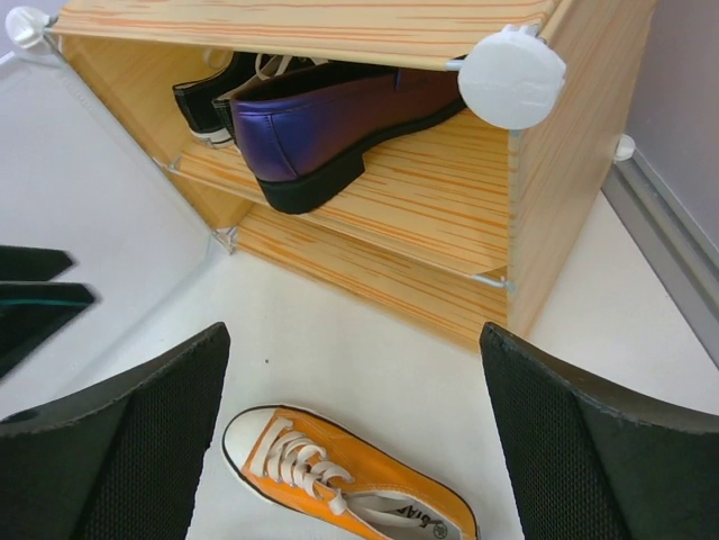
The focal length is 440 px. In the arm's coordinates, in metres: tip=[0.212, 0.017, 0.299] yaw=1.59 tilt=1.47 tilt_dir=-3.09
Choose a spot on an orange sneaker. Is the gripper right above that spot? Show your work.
Orange sneaker: pixel (336, 477)
Spot straight below the gripper: (453, 475)
Error right in the picture ≈ -0.084 m
Error up in the picture ≈ -0.006 m
Picture right, in the arm's axes = (cos(yaw), sin(yaw)) = (cos(1.59), sin(1.59)) = (-0.019, 1.000)
Picture up, in the arm's axes = (-sin(yaw), cos(yaw)) = (-1.000, -0.019)
Move = error right * picture right + error up * picture up = -0.084 * (-0.019, 1.000) + (-0.006) * (-1.000, -0.019) = (0.008, -0.084) m
Goal = tip + move = (0.212, 0.017) + (0.008, -0.084) = (0.220, -0.067) m
Length of the move = sqrt(0.008^2 + (-0.084)^2) = 0.084 m
Lined up (within 0.02 m)? 0.084 >= 0.02, so no
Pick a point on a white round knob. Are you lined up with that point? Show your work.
White round knob: pixel (512, 78)
Spot straight below the gripper: (453, 475)
Error right in the picture ≈ 0.067 m
Error up in the picture ≈ 0.071 m
Picture right, in the arm's axes = (cos(yaw), sin(yaw)) = (cos(1.59), sin(1.59)) = (-0.019, 1.000)
Picture up, in the arm's axes = (-sin(yaw), cos(yaw)) = (-1.000, -0.019)
Move = error right * picture right + error up * picture up = 0.067 * (-0.019, 1.000) + 0.071 * (-1.000, -0.019) = (-0.072, 0.066) m
Goal = tip + move = (0.212, 0.017) + (-0.072, 0.066) = (0.140, 0.083) m
Length of the move = sqrt((-0.072)^2 + 0.066^2) = 0.098 m
Lined up (within 0.02 m)? 0.098 >= 0.02, so no
